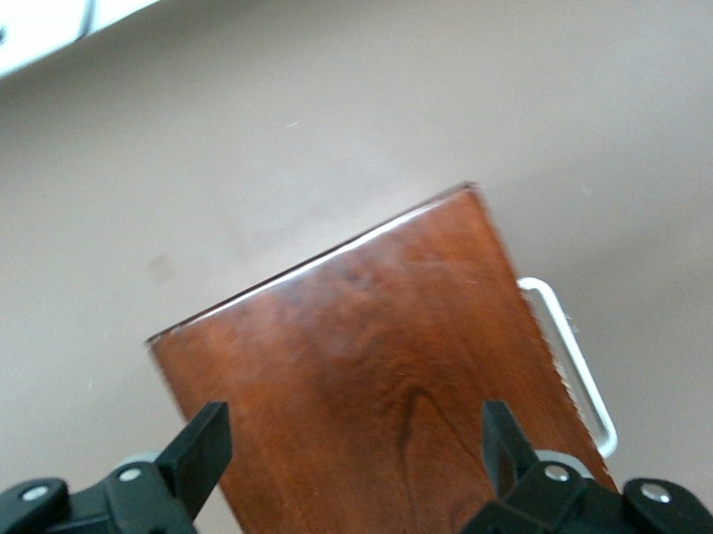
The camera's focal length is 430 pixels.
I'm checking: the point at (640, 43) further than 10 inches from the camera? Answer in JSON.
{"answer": true}
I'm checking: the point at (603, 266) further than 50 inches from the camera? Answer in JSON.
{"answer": false}
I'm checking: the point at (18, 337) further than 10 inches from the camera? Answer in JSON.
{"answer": true}
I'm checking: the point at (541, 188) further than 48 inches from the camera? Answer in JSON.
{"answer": false}
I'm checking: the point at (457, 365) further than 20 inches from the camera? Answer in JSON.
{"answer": false}
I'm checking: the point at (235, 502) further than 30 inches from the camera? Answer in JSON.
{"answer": false}
